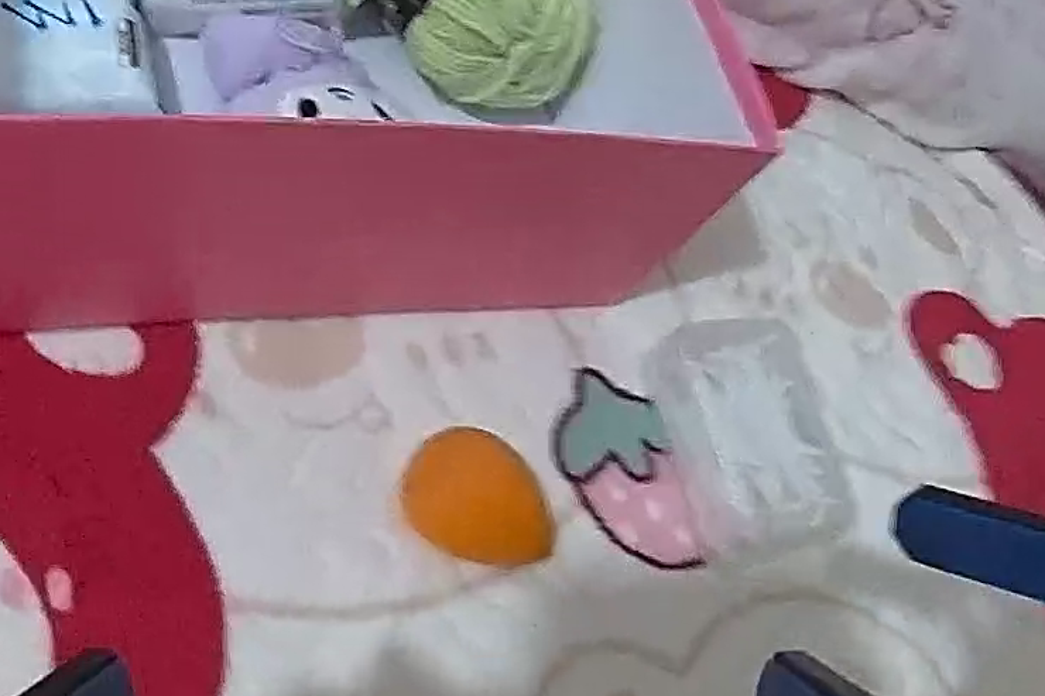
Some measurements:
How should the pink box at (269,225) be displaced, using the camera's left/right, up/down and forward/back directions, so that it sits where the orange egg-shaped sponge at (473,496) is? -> Right: 5.9 cm; down: 7.9 cm; forward: 2.9 cm
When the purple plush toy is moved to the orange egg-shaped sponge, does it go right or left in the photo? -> Right
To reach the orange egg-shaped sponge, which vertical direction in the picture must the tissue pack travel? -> Down
